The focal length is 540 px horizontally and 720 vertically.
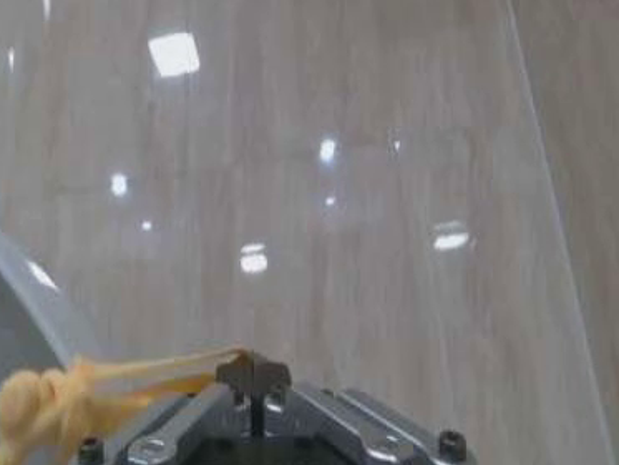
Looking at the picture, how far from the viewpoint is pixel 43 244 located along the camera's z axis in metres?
0.757

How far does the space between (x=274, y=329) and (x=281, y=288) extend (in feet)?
0.142

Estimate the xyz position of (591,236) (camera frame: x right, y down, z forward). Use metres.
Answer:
(0.266, 0.003, 0.554)

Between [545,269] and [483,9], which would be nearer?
[545,269]

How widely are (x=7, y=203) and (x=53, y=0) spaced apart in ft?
0.988

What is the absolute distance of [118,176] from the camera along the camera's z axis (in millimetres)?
782

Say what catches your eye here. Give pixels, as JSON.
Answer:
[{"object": "tie", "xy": [30, 402]}]

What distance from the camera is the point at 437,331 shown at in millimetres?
686

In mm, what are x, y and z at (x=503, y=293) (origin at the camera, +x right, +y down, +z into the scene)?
(233, 56, 697)

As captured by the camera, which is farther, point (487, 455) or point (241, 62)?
point (241, 62)

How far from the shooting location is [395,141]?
0.767m

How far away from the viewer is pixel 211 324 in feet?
2.305

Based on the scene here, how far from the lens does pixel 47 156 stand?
2.644 ft

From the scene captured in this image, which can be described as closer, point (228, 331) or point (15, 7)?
point (228, 331)

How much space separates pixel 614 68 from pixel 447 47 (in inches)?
12.56

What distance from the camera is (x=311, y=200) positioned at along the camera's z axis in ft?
2.453

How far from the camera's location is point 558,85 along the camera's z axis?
0.615m

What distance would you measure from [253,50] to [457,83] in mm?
303
